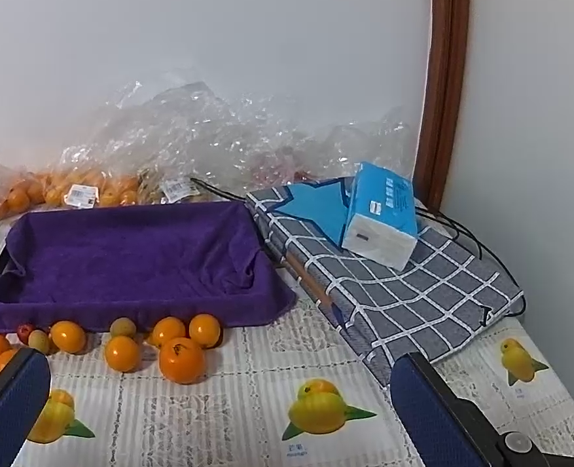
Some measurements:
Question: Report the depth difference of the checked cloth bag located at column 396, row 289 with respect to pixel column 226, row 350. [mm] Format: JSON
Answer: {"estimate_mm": 78}

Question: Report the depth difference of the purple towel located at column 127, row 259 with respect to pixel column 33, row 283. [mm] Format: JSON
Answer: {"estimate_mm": 67}

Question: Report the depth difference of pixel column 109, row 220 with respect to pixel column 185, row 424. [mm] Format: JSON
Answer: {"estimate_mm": 222}

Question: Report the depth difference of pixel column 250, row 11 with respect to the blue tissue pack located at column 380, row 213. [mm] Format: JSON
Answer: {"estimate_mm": 114}

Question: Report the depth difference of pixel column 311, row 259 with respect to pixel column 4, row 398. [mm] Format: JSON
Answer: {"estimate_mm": 381}

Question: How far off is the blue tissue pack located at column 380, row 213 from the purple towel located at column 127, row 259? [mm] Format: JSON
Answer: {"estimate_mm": 323}

